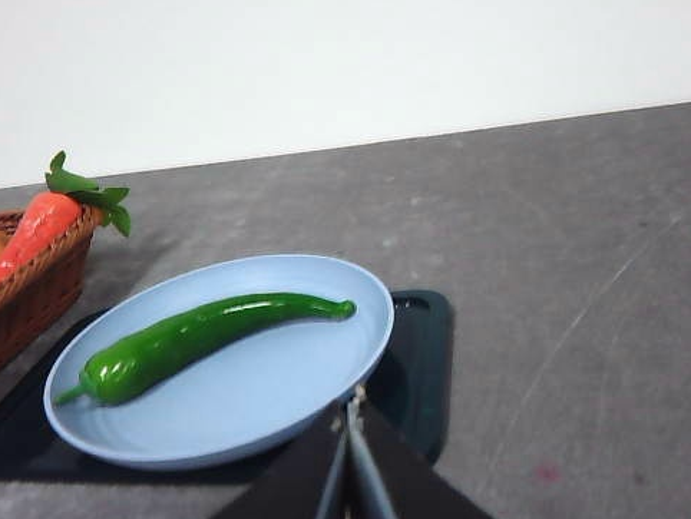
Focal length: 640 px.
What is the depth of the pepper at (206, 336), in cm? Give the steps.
True size ≈ 14.7 cm
Opposite edges: (74, 386), (313, 296)
Apparent size = sqrt((313 - 74)^2 + (386 - 296)^2) = 255 px
Distance = focal length * true size / apparent size = 640 * 14.7 / 255 = 36.9 cm
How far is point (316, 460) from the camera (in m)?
0.10
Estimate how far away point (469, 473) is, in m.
0.29
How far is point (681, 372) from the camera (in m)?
0.32
